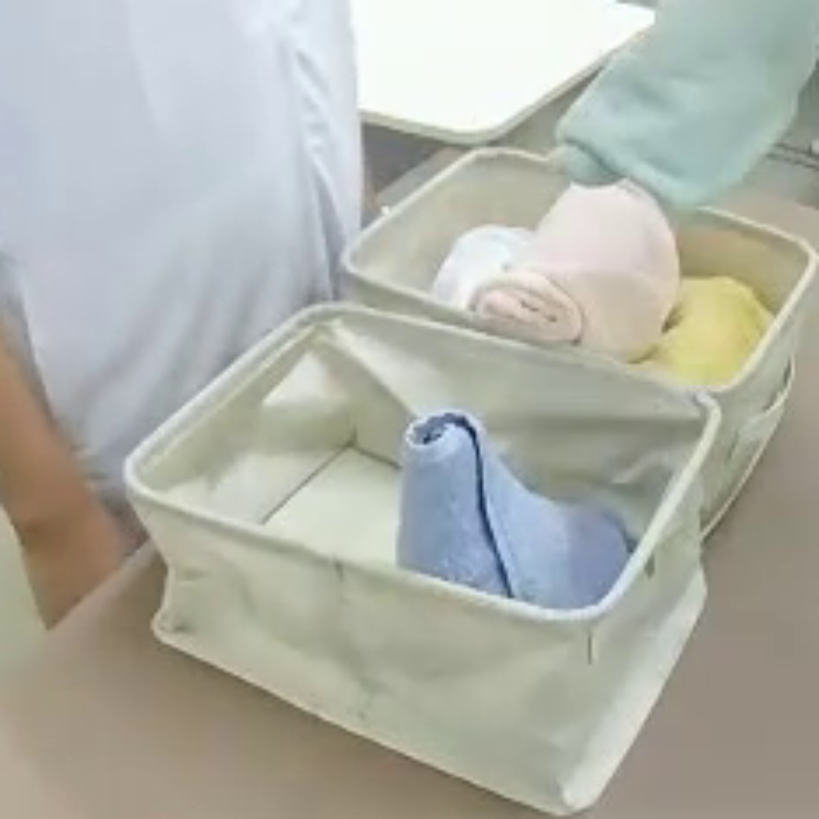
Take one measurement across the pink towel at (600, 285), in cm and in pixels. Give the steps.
True span ≈ 10.2 cm
Edge pixels: (536, 231), (659, 335)
Apparent span = sqrt((659 - 536)^2 + (335 - 231)^2) = 161 px
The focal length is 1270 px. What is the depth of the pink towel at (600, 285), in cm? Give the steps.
Depth = focal length * true span / apparent span = 1270 * 10.2 / 161 = 80.5 cm
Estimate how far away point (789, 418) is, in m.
0.94
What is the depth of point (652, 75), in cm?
65.9
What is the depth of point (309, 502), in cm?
81.5
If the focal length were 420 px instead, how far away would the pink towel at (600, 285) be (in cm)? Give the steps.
Depth = focal length * true span / apparent span = 420 * 10.2 / 161 = 26.6 cm
